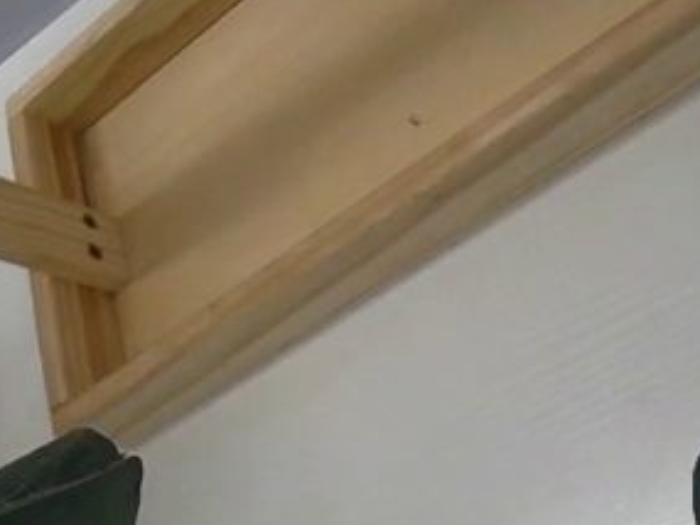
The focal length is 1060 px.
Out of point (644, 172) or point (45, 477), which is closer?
point (45, 477)

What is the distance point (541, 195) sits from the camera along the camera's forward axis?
1.601 ft

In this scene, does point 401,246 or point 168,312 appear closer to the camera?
point 401,246

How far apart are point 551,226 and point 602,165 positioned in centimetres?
3.6

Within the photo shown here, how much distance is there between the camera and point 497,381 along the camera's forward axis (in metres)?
0.48

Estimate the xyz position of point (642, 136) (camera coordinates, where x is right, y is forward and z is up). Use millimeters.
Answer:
(130, 464, 56)

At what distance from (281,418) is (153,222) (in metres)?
0.16

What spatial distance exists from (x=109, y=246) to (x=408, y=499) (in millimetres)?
260

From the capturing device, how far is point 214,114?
25.05 inches

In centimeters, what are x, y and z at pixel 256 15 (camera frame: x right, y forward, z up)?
(-5.3, 63.7, 14.4)

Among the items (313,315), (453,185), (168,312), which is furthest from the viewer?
(168,312)

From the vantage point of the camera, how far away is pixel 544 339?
1.530 ft

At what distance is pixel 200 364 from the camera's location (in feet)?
1.81

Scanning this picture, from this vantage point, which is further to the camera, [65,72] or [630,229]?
[65,72]

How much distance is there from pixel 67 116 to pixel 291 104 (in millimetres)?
174

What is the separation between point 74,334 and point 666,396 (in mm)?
337

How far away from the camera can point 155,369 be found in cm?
54.4

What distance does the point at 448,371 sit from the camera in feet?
1.61

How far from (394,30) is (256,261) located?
144 mm

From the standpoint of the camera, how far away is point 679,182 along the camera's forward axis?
1.466 ft

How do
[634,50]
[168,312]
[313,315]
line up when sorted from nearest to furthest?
[634,50]
[313,315]
[168,312]

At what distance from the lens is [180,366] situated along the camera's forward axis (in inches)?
21.51

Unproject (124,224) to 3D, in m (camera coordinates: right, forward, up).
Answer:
(-0.136, 0.659, 0.022)
